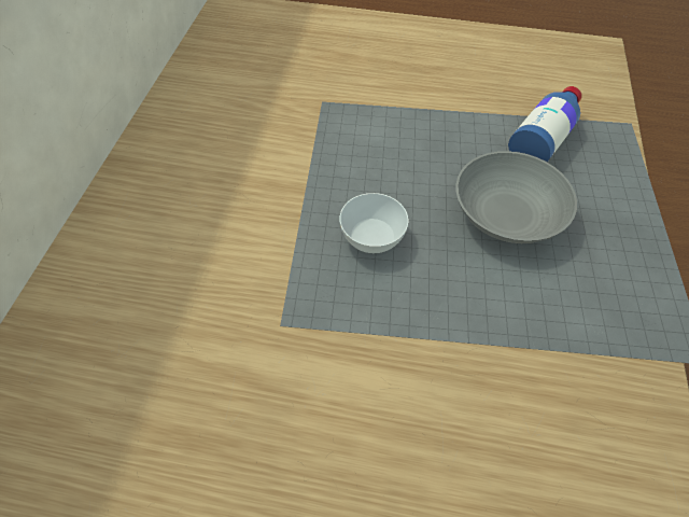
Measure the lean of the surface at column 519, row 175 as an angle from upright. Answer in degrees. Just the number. 45
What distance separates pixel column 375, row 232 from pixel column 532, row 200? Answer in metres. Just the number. 0.22
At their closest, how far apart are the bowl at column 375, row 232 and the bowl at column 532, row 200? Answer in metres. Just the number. 0.07
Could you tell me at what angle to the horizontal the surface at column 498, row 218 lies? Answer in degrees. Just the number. 0
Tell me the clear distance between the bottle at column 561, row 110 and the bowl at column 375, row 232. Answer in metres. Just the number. 0.20
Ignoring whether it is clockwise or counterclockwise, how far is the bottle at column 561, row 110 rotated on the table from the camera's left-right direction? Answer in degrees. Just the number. 53
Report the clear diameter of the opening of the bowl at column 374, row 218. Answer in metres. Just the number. 0.08
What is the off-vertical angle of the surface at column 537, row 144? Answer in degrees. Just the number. 0
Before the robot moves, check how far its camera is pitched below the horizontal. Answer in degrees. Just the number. 55
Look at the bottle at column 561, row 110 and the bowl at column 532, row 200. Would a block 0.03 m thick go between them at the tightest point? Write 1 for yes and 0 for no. 0
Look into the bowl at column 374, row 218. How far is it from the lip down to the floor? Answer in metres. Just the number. 0.03
